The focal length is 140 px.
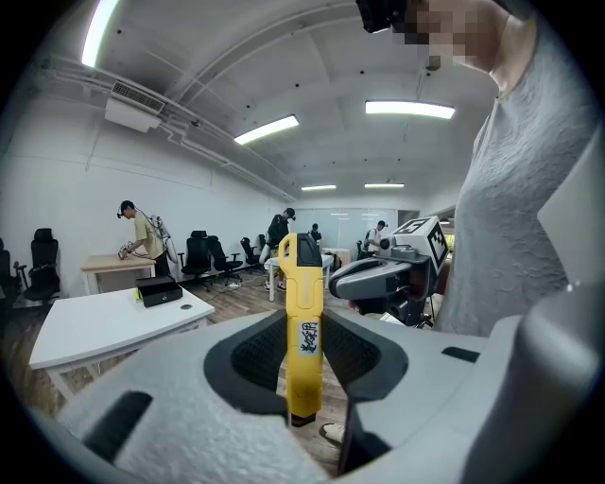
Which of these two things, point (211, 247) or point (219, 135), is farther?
point (211, 247)

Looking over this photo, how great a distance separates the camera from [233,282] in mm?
3032

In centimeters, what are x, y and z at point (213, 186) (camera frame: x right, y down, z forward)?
(-214.1, -130.7, 300.1)

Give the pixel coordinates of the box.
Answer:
(159,290)

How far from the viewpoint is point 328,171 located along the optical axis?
4.703 metres

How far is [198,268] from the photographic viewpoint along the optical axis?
92.10 inches

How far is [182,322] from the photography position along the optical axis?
0.477m

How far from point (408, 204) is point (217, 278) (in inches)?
264.83

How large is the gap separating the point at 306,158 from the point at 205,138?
300.1 cm

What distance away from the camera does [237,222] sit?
3.885 metres

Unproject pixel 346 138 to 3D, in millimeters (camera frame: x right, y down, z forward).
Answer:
(1132, -2627, 3119)

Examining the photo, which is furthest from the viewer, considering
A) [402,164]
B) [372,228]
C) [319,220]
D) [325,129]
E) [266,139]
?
[319,220]

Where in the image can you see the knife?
[300,312]

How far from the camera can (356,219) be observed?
5.361 m

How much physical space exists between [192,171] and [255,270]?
309.4 centimetres

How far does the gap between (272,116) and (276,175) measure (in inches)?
104.35

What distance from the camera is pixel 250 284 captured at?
9.980 feet

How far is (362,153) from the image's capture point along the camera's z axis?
12.123 feet

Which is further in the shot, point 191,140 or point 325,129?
point 325,129
